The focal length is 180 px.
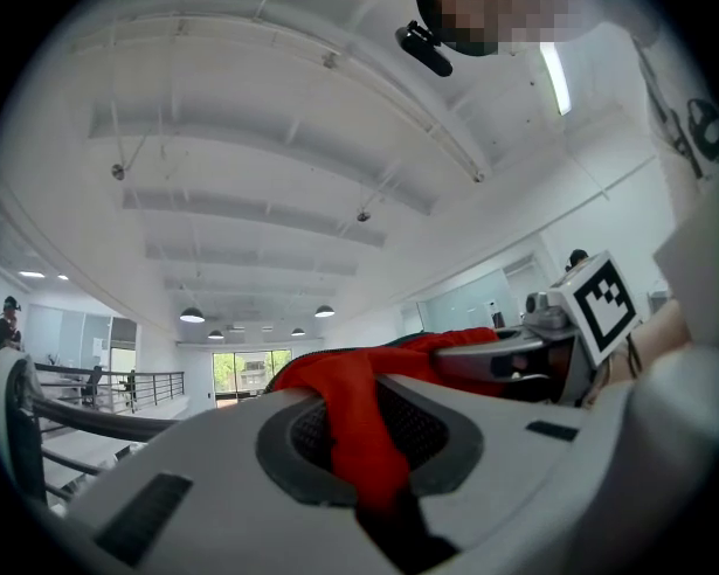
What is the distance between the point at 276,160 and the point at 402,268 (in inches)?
130.54

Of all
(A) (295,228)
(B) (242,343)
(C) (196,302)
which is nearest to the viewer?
(A) (295,228)

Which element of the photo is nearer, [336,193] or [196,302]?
[336,193]

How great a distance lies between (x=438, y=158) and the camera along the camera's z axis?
2.366 meters

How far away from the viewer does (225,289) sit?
4566 mm

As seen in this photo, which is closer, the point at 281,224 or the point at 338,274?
the point at 281,224

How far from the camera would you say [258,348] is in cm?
651.8

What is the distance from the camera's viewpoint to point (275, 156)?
1843mm

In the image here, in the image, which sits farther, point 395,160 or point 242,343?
point 242,343

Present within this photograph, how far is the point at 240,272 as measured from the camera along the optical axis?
4290 mm

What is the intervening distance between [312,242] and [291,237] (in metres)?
0.526

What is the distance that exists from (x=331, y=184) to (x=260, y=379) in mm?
7678

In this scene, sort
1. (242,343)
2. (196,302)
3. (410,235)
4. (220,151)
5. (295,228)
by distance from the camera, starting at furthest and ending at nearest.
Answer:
(242,343) > (196,302) > (410,235) > (295,228) > (220,151)

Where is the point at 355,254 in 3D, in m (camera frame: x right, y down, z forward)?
(-0.100, -0.950, 4.950)

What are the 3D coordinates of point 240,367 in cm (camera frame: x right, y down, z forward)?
(-488.5, 329.8, 610.5)

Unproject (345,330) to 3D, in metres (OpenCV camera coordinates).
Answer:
(-0.511, 1.558, 6.310)

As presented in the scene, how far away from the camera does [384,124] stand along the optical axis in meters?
1.833

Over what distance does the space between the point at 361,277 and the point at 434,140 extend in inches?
155.04

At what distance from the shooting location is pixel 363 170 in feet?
8.278

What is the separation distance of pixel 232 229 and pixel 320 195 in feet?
6.623

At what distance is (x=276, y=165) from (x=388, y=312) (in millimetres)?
4196

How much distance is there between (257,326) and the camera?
582.3 cm

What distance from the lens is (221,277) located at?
13.751 ft
